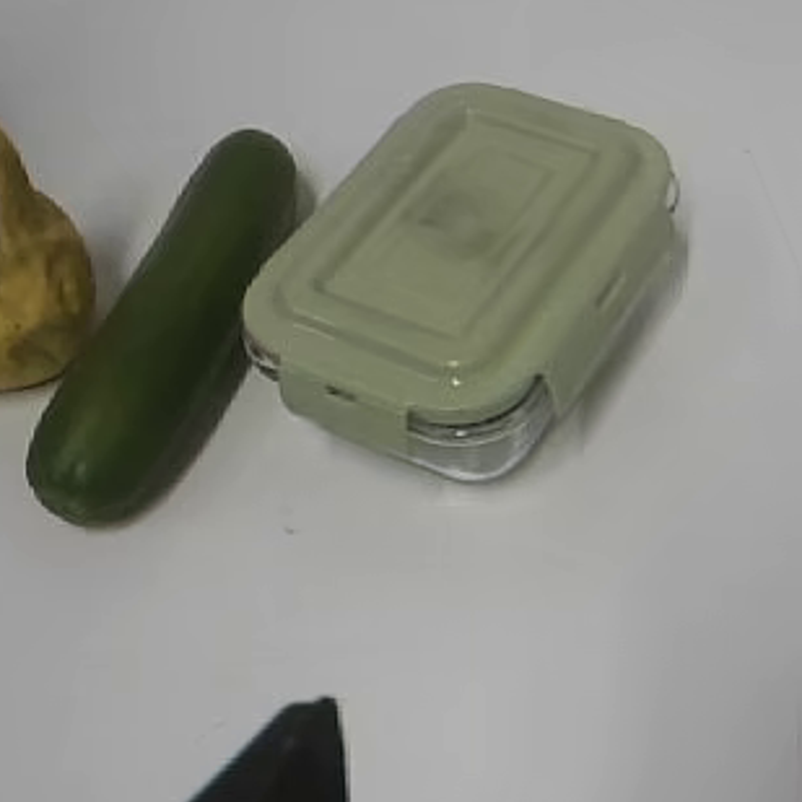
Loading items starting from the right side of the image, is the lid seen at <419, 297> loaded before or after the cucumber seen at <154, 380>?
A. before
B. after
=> A
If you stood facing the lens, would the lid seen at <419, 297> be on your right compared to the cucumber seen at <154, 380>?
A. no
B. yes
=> A
